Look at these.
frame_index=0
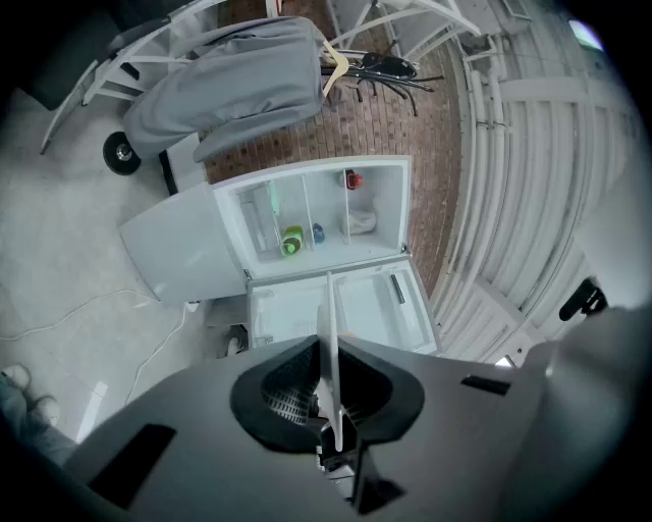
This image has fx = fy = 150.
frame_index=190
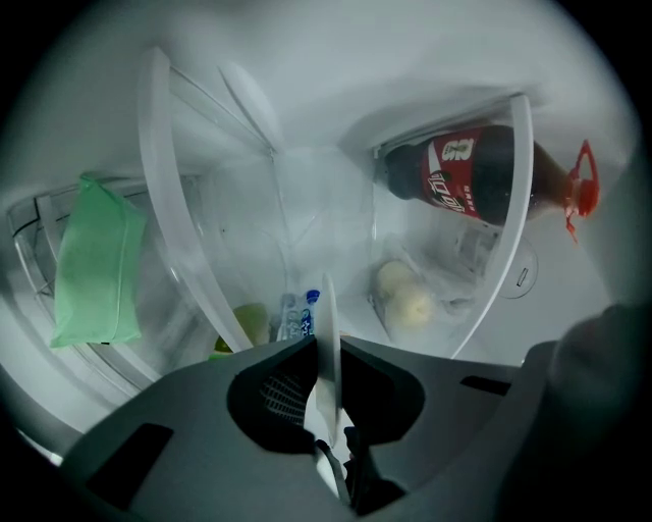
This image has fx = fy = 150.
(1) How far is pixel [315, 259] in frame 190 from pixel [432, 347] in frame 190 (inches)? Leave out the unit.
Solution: 13.5
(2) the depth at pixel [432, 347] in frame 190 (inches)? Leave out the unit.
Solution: 11.0
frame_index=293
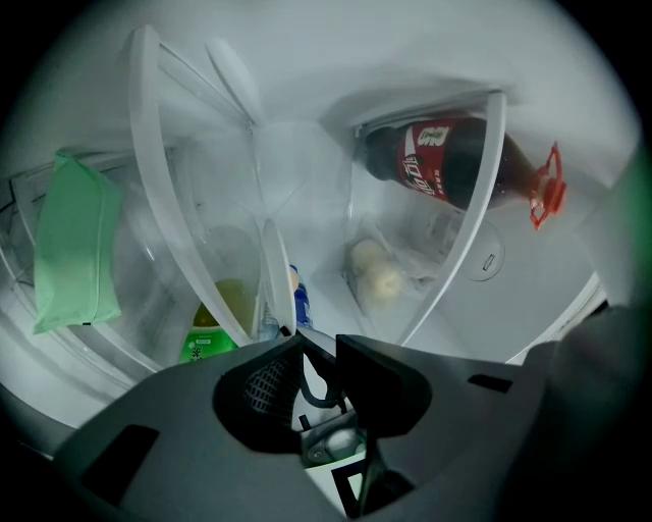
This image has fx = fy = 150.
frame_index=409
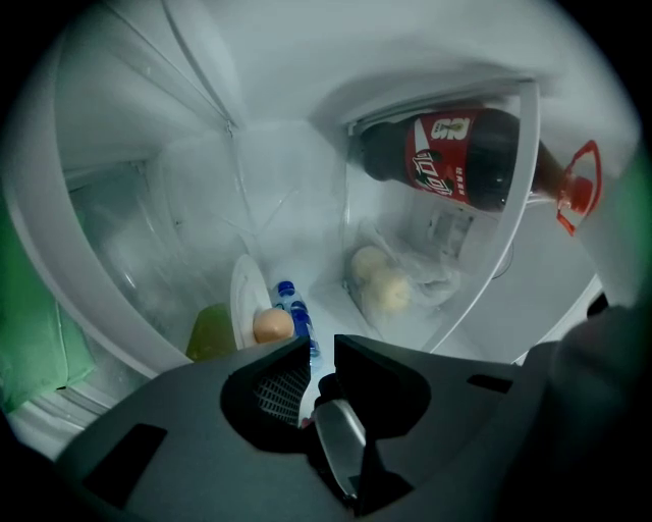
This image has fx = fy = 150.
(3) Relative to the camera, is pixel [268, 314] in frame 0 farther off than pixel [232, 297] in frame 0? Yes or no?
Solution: no
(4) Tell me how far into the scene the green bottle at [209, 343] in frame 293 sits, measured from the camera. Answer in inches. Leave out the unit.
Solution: 7.9
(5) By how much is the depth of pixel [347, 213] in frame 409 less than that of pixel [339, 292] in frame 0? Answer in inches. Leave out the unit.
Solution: 12.1
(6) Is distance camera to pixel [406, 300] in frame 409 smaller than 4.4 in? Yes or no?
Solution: no
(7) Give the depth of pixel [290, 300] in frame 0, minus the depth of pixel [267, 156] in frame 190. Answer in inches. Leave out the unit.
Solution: 15.2
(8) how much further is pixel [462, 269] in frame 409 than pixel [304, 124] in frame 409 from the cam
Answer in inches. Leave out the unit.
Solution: 2.8
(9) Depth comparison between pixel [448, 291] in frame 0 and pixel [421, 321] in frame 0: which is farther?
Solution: pixel [448, 291] in frame 0
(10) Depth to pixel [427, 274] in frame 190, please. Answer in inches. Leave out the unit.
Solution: 11.8
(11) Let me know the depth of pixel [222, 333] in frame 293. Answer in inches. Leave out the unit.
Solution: 8.7
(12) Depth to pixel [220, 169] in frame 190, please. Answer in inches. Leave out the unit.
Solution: 9.5
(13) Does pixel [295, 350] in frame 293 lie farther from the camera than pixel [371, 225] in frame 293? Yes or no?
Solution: no
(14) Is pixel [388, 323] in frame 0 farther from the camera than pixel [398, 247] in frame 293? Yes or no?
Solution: yes
